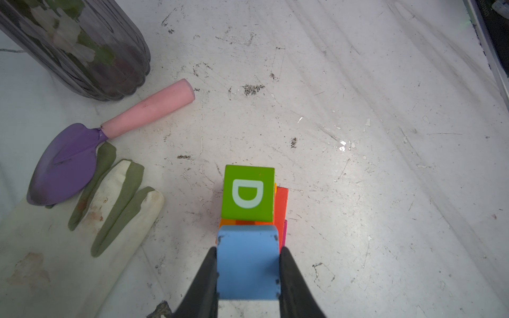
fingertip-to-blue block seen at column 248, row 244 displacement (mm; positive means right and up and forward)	(0, 9, 2)
